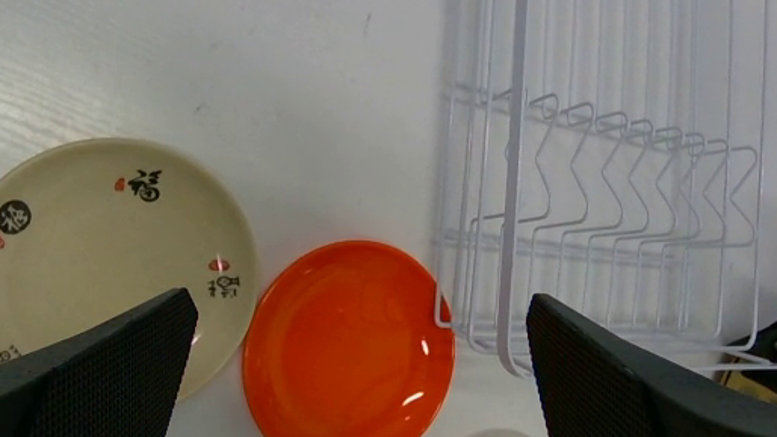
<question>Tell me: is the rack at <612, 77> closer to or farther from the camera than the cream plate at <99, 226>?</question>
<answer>farther</answer>
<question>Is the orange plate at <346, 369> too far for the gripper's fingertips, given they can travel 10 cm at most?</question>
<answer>yes</answer>
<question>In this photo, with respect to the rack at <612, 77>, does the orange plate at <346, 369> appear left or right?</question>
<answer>left</answer>
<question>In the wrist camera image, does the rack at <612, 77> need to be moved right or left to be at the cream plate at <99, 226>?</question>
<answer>left</answer>
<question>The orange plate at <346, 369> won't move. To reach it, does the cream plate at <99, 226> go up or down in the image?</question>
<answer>down</answer>
